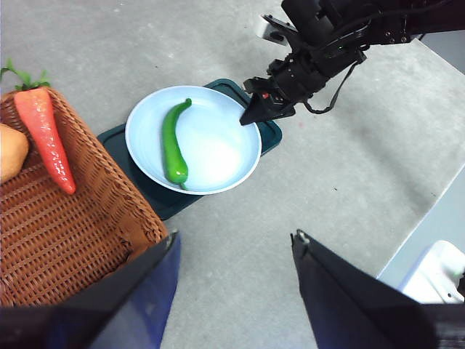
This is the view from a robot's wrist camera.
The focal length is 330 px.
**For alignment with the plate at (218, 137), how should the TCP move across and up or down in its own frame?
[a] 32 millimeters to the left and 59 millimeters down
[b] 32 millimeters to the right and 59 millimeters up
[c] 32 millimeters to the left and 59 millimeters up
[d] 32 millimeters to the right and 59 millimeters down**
[a]

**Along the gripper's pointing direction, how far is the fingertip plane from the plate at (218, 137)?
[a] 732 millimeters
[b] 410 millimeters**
[b]

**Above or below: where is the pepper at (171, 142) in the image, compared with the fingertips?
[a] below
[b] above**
[b]

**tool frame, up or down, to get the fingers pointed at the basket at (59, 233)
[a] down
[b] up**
[a]

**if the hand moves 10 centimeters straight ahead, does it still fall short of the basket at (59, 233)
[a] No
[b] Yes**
[b]

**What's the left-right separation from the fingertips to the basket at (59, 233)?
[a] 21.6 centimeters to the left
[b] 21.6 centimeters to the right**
[a]

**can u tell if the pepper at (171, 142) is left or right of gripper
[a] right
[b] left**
[b]

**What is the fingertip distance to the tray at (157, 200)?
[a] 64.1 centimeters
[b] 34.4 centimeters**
[b]

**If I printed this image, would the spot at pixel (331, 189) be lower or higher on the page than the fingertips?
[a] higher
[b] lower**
[a]

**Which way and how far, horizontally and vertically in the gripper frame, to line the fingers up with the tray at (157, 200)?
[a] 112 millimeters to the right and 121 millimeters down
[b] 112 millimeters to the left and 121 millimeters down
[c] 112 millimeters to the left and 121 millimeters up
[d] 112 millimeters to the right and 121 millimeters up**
[b]

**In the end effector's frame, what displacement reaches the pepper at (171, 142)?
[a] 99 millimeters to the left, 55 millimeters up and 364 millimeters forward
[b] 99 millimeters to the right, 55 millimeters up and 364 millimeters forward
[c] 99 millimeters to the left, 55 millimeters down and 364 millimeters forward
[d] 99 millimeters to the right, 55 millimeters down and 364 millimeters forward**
[c]

